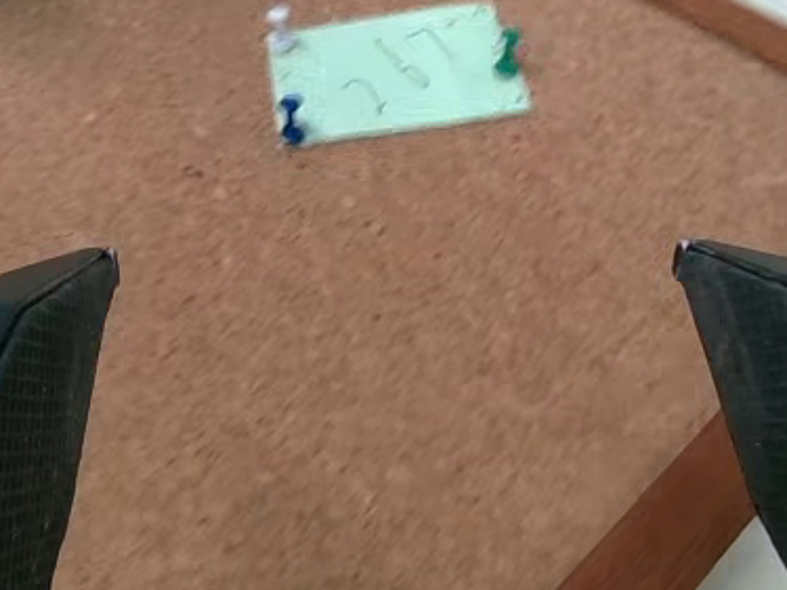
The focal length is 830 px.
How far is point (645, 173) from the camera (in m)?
0.22
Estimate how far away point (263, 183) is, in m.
0.23
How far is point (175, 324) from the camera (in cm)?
20.5
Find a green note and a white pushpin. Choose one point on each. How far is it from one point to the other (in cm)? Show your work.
Green note: pixel (412, 70), depth ≈ 25.3 cm
White pushpin: pixel (280, 38), depth ≈ 26.4 cm
Offset across the image ≈ 4.3 cm
Depth offset = 26.4 - 25.3 = 1.1 cm
Total distance = √(offset across the image² + depth offset²) = √(4.3² + 1.1²) = 4.4 cm
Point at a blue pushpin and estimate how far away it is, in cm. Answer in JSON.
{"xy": [290, 103], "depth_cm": 24.4}
